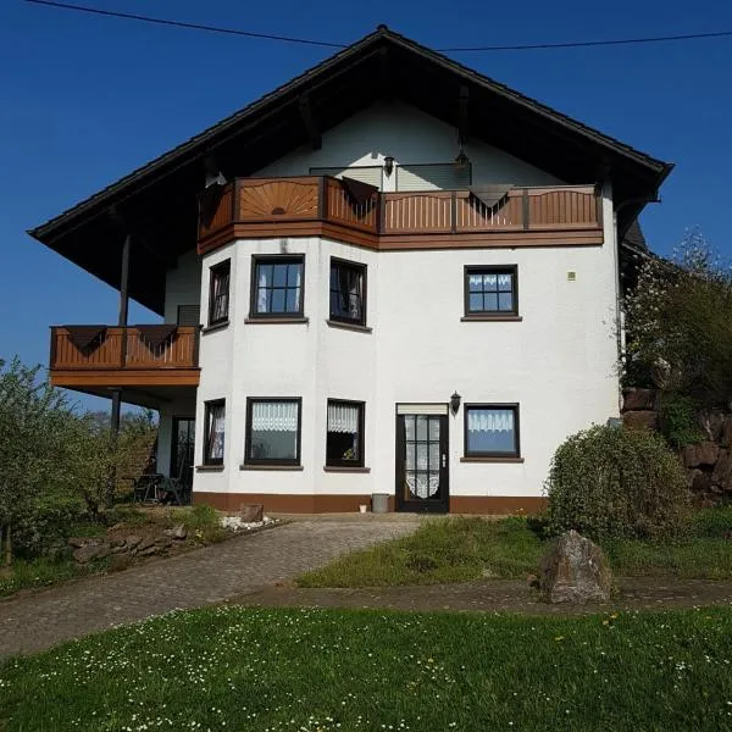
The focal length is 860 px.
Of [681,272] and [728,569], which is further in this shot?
[681,272]

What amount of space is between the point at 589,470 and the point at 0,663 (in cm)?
771

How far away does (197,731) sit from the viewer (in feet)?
16.6

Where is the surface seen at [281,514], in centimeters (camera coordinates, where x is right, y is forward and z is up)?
(-170, 1719, -297)

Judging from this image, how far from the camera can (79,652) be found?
7.14 m

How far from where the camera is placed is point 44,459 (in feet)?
41.5

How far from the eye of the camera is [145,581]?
10.7 m

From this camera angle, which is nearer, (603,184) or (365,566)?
(365,566)

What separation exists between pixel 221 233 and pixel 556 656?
573 inches

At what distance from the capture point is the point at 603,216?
18.5m

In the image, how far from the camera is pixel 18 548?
1259 cm

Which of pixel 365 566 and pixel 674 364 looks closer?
pixel 365 566

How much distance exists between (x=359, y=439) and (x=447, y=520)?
155 inches

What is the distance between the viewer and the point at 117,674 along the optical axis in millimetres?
6352

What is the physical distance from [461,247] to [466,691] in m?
14.2

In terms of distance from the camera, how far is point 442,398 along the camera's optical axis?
718 inches

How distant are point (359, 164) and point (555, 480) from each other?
1081 centimetres

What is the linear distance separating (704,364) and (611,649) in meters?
10.6

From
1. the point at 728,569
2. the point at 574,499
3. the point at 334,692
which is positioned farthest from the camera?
the point at 574,499

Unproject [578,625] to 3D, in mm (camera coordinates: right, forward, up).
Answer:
(1708, 6871, -2080)

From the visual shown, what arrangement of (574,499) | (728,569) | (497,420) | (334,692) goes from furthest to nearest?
(497,420)
(574,499)
(728,569)
(334,692)

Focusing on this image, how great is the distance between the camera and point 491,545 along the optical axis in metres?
11.9

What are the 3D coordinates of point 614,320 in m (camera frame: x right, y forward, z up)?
(5.26, 18.14, 0.97)
